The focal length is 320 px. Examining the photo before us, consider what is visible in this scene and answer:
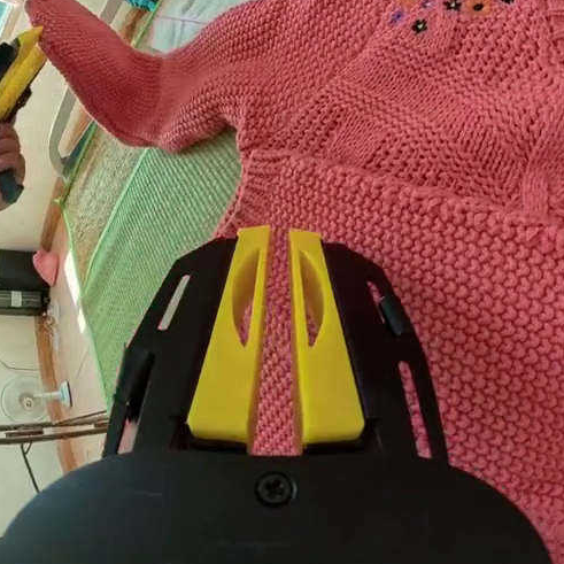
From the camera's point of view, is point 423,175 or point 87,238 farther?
point 87,238

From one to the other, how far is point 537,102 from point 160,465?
0.22 metres

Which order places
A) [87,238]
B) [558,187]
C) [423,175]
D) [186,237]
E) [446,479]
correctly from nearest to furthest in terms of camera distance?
[446,479] < [558,187] < [423,175] < [186,237] < [87,238]

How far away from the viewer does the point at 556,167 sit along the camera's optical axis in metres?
0.12

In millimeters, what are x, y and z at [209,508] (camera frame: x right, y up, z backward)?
(-12, -38, -47)

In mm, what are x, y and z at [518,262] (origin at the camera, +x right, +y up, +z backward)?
(118, 6, -137)

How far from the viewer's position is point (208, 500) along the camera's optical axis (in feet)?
0.16

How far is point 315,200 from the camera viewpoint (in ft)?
0.70

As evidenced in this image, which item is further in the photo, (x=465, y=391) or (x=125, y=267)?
(x=125, y=267)

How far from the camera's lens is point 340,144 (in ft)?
0.70

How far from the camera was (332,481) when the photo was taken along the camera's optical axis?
0.05 m

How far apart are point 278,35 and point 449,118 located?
18.0cm

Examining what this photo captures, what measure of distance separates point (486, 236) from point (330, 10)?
219 mm

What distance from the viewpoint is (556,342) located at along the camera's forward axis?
12.3 centimetres

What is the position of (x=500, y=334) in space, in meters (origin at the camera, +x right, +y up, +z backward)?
(0.109, -0.029, -0.142)

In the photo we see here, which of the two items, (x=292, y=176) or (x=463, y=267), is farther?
(x=292, y=176)

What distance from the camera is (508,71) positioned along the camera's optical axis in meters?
0.14

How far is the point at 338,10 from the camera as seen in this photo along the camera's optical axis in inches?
8.03

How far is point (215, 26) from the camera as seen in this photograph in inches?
10.67

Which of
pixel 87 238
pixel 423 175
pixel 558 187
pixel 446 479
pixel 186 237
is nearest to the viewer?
pixel 446 479

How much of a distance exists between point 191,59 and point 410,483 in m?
0.39

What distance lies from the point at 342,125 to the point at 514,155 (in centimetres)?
11.9

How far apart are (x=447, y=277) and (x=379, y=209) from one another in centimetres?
5.6
